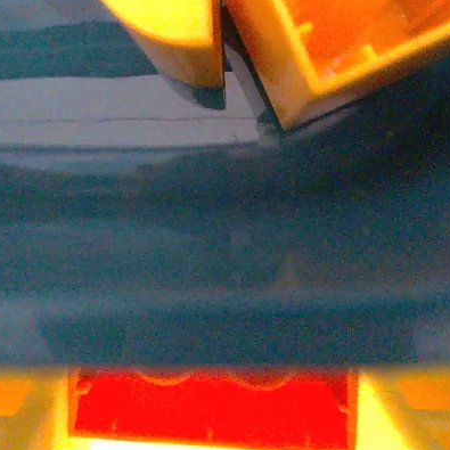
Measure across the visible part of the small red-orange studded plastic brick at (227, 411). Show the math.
True size ≈ 5.4 cm
Edge pixels: (70, 411), (356, 411)
Size in pixels = 356 - 70 = 286 px
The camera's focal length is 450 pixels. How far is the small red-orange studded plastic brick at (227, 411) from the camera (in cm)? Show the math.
Distance = focal length × true size / size in pixels = 450 × 5.4 / 286 = 8.5 cm
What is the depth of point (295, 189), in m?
0.090
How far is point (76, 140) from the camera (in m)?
0.097
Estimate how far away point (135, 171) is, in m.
0.095
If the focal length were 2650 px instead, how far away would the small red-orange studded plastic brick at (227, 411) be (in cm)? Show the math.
Distance = focal length × true size / size in pixels = 2650 × 5.4 / 286 = 50.0 cm
